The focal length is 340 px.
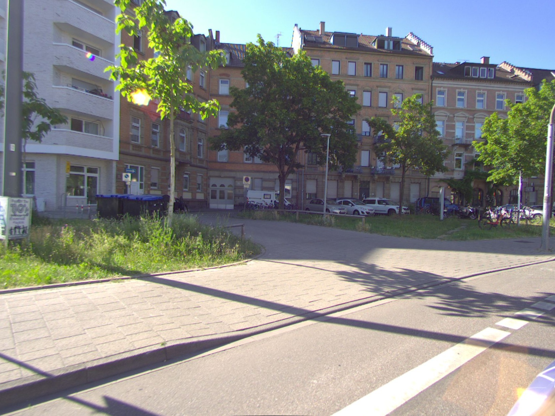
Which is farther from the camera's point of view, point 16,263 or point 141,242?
point 141,242

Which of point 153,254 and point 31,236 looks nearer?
point 153,254

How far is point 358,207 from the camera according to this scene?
90.6 ft

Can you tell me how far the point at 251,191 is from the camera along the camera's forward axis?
35500 millimetres

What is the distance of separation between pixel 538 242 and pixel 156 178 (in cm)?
2785

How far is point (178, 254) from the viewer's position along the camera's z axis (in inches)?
302

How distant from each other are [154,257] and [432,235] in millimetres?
11203

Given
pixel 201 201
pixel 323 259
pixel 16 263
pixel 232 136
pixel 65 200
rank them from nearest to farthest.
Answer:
pixel 16 263
pixel 323 259
pixel 232 136
pixel 65 200
pixel 201 201

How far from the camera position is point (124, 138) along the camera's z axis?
27.3m

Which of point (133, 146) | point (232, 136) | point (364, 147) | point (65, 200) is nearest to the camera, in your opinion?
point (232, 136)

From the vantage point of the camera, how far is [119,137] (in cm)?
2682

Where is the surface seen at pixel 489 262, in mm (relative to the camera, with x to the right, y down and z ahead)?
(5538, 1381, 9068)

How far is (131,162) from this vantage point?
92.1 ft

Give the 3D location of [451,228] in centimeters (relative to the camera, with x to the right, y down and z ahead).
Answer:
(930, 106, 1858)

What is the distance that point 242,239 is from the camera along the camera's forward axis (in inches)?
418

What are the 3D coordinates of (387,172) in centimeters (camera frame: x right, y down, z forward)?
(1279, -398, 4022)

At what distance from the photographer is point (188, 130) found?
33.2 m

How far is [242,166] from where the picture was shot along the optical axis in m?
39.3

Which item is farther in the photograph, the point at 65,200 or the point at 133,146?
the point at 133,146

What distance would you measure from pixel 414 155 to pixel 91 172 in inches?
1018

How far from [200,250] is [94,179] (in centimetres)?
2380

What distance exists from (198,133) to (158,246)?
3078 cm

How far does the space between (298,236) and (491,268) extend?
20.4 ft
